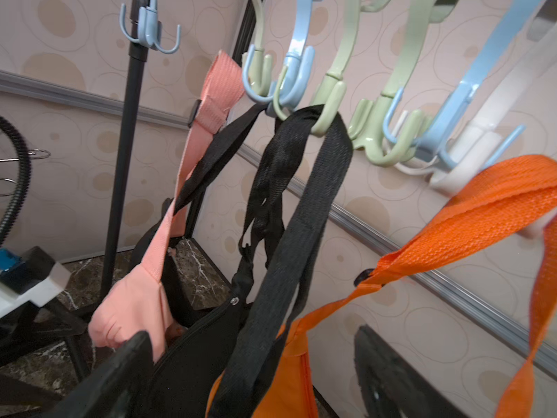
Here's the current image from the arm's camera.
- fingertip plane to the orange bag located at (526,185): 49 mm
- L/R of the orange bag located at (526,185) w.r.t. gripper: right
